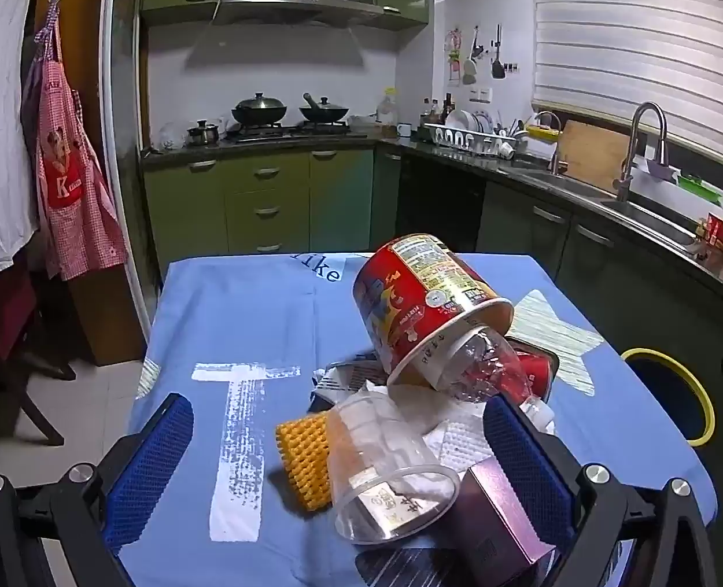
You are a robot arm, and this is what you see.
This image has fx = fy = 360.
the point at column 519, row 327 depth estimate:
456 millimetres
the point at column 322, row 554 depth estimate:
197 millimetres
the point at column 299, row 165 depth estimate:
1766 millimetres
